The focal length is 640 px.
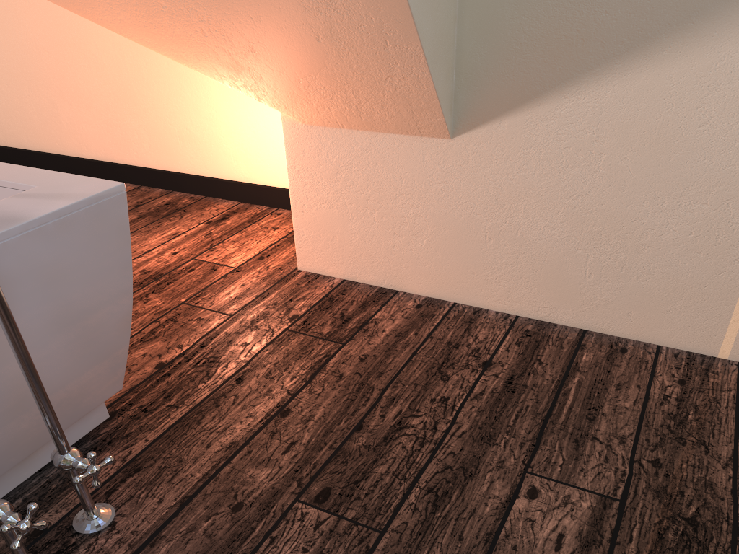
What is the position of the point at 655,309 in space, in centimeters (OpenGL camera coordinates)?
(82, -2, -184)

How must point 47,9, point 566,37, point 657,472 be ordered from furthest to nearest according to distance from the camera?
point 47,9
point 566,37
point 657,472

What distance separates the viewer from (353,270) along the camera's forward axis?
2.28 meters

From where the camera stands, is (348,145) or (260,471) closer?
(260,471)

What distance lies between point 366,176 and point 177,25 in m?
0.70

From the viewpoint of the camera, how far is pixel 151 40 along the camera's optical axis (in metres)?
1.91

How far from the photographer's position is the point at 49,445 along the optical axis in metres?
1.49

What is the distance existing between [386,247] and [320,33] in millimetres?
755

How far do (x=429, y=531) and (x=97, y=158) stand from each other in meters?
2.88

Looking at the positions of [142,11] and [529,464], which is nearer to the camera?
[529,464]

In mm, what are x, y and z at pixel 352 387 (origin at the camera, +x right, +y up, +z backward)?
(-47, -234, -1759)

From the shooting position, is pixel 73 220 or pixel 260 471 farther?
pixel 260 471

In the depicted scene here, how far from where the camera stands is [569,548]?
1294 mm

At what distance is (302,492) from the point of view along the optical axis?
4.73 ft

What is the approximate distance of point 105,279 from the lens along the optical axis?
52.2 inches

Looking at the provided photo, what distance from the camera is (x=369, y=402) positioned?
1704 millimetres

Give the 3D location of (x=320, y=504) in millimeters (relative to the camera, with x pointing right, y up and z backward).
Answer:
(-109, -445, -1408)

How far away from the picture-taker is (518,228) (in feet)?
6.24

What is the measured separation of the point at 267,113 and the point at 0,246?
1862mm

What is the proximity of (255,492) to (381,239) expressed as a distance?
100cm

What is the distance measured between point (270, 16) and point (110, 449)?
1.16 meters

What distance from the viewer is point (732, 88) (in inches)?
58.2

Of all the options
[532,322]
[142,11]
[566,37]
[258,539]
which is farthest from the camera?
[532,322]
